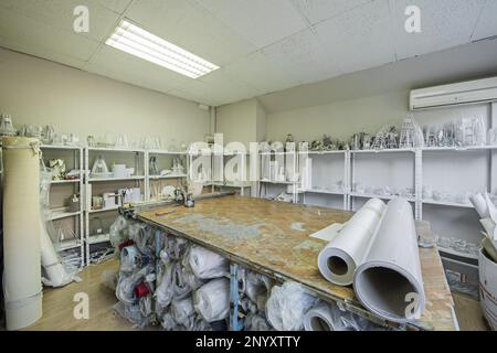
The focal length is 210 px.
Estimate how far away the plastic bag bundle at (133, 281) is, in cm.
161.9
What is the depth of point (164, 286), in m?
1.44
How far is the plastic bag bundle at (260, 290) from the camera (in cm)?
108.3
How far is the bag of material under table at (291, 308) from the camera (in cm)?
83.4
